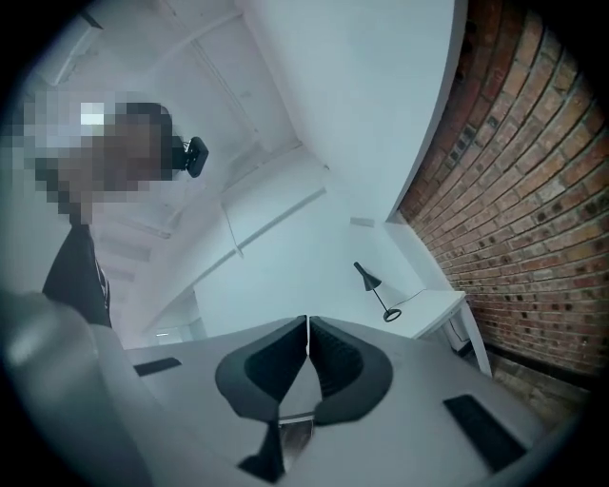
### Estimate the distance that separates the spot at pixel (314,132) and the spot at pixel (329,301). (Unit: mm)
~1552 mm

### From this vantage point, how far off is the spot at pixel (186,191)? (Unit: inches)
~60.7 in

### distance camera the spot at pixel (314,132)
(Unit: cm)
~115.6 cm

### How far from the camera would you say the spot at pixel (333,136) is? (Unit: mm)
~938 mm

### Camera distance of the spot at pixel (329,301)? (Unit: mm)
~1168 mm

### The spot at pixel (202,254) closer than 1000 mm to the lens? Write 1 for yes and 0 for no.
0

